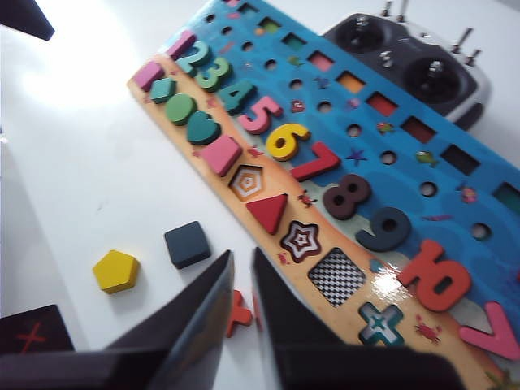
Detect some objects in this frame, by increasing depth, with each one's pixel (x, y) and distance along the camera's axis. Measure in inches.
red number ten: [441, 284]; 10.0 in
colorful wooden puzzle board: [389, 220]; 10.9 in
red cross block: [239, 314]; 11.0 in
yellow pentagon block: [117, 270]; 12.0 in
red triangle block: [269, 212]; 12.2 in
yellow number six: [282, 143]; 13.0 in
black remote controller: [435, 71]; 13.0 in
pink trapezoid block: [221, 154]; 13.4 in
green heart block: [202, 130]; 14.1 in
green circle block: [179, 108]; 14.9 in

